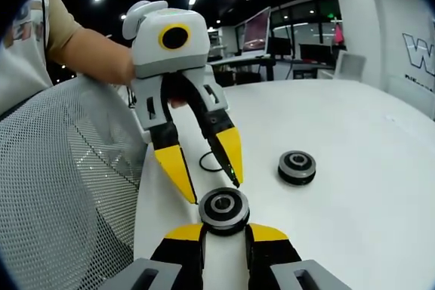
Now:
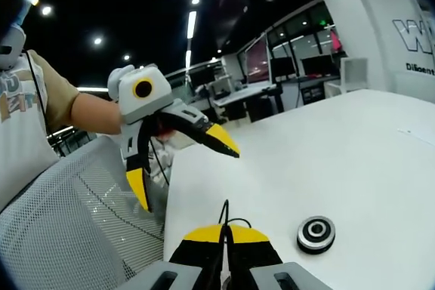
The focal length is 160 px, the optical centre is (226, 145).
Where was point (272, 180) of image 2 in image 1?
[255, 125]
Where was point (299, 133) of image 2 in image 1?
[285, 97]
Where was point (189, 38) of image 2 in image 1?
[190, 4]
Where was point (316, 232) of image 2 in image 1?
[298, 161]
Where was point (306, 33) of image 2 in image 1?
[311, 21]
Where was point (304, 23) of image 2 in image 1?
[312, 11]
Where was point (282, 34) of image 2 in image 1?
[286, 16]
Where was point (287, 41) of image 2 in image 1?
[289, 25]
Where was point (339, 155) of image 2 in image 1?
[321, 118]
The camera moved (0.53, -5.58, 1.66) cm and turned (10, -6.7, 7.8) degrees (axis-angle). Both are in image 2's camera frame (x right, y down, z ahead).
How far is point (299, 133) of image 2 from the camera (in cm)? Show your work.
Match in image 1: (285, 97)
Lens distortion: too large to triangulate
Depth ≈ 39.8 cm
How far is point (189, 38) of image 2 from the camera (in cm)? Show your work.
Match in image 1: (190, 4)
Lens distortion: too large to triangulate
Depth ≈ 304.5 cm
